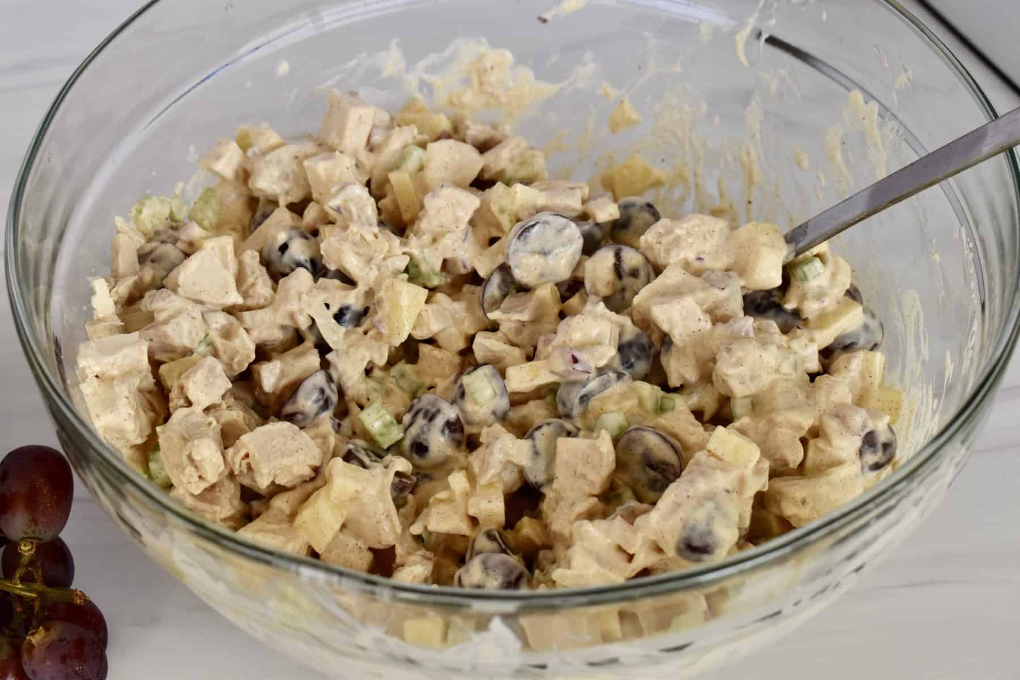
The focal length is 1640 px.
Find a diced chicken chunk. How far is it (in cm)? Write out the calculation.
Pixel: (275, 455)
Edge pixels: (226, 455), (321, 456)
Apparent span = sqrt((321 - 226)^2 + (456 - 455)^2) = 95 px
Real span: about 2.4 cm
Distance = focal length * real span / apparent span = 1640 * 2.4 / 95 = 41.4 cm
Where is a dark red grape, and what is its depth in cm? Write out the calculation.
Pixel: (76, 617)
Edge pixels: (42, 607), (105, 626)
Apparent span = sqrt((105 - 42)^2 + (626 - 607)^2) = 66 px
Real span: about 1.7 cm
Distance = focal length * real span / apparent span = 1640 * 1.7 / 66 = 42.2 cm
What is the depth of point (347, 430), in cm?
44.2
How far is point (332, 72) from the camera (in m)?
0.53
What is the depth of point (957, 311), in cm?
44.9
